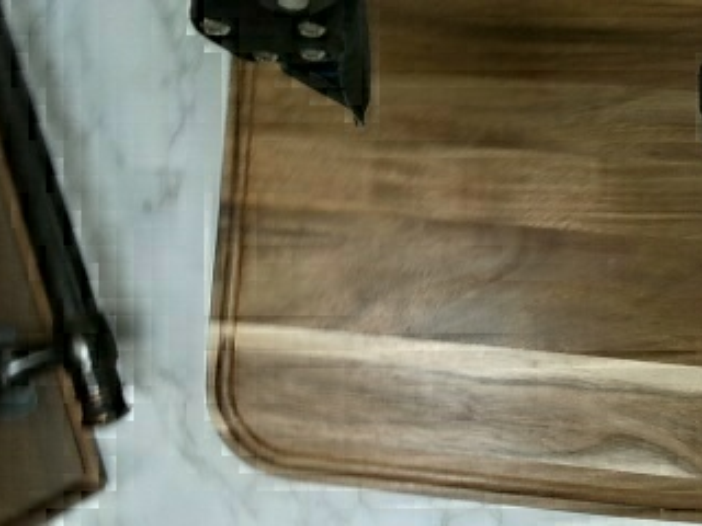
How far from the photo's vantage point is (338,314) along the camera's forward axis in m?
0.400

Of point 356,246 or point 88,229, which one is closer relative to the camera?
point 356,246

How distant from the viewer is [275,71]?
410mm

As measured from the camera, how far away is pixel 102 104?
435 millimetres

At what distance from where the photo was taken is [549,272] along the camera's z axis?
39.0 centimetres

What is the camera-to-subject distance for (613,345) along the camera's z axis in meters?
0.385

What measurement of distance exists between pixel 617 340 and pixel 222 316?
23.2cm

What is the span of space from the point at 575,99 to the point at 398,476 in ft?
0.807

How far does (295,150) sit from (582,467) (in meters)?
0.251

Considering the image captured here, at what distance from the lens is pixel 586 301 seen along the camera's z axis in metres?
0.388

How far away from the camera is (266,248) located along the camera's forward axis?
0.406 metres

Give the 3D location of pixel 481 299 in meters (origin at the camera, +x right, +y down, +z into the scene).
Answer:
(0.077, 0.021, 0.393)

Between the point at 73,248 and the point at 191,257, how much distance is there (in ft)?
0.276

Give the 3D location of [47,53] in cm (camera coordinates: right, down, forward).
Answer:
(-19.1, -13.2, 44.1)

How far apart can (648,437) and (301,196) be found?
0.808 feet

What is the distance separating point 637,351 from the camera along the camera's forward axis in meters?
0.384

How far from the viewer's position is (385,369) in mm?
397

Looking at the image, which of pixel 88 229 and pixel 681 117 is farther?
pixel 88 229

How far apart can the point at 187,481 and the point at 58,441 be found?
78mm

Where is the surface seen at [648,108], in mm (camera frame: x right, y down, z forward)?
(176, -92, 389)
